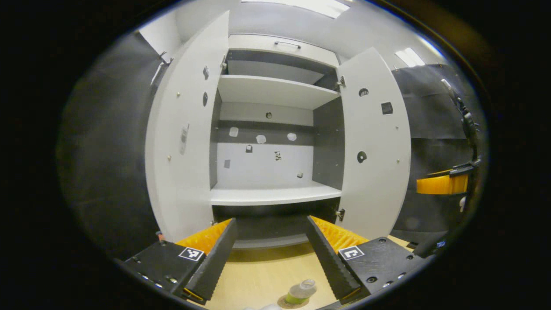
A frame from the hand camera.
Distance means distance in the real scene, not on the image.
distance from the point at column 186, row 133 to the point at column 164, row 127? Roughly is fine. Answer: 7 cm
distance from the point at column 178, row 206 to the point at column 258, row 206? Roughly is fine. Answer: 52 cm
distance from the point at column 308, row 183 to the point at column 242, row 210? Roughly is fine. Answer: 36 cm
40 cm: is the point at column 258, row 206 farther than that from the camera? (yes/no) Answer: Yes
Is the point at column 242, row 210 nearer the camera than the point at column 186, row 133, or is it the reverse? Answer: The point at column 186, row 133
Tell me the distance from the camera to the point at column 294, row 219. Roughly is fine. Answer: 59 cm
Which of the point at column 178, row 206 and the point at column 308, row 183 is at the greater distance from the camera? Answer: The point at column 308, row 183
